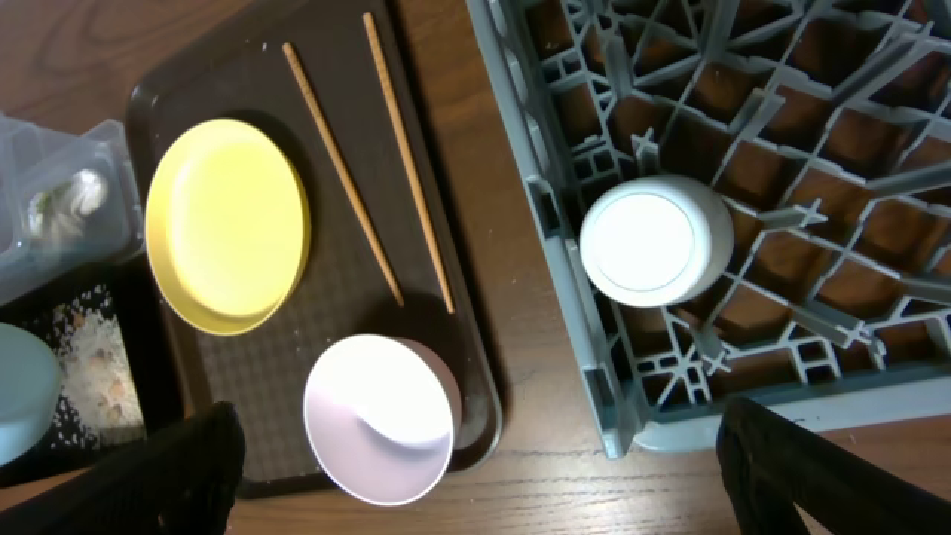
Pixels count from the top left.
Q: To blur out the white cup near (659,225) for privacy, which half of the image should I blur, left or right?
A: right
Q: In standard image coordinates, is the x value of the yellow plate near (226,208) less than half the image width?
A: yes
